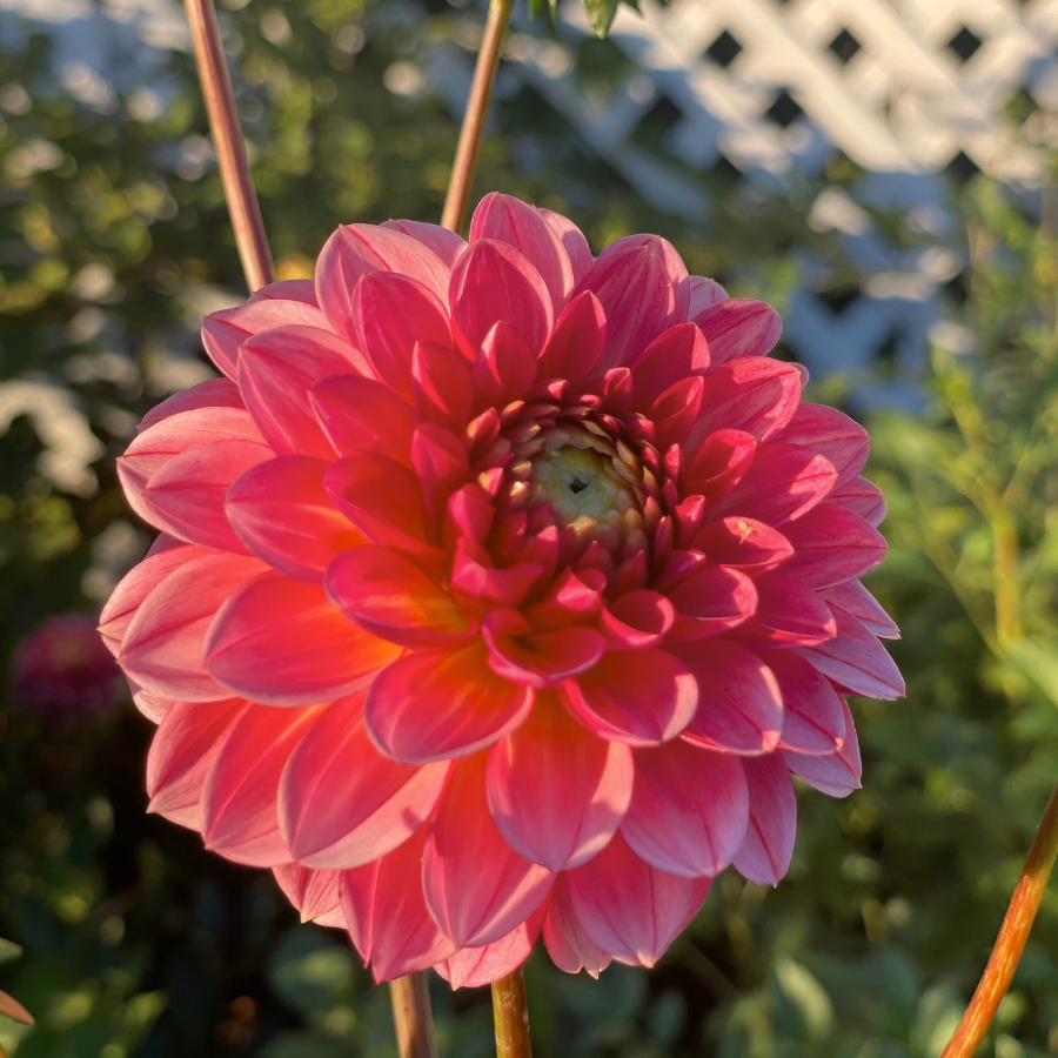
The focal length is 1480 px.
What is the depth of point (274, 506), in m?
0.227
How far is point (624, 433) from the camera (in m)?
0.252
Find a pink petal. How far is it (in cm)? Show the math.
Position in the image: (290, 645)
Endpoints: (211, 629), (392, 660)
Size in pixels = sqrt((392 - 211)^2 + (660 - 629)^2) = 184 px
Real size ≈ 2.8 cm
Distance = focal length * real size / size in pixels = 1480 * 2.8 / 184 = 22.5 cm
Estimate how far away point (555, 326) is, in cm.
24.9
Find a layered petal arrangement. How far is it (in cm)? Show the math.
Position in the image: (501, 595)
Endpoints: (125, 483), (895, 695)
Size in pixels = sqrt((895 - 125)^2 + (695 - 483)^2) = 799 px
Real size ≈ 12.7 cm
Distance = focal length * real size / size in pixels = 1480 * 12.7 / 799 = 23.5 cm
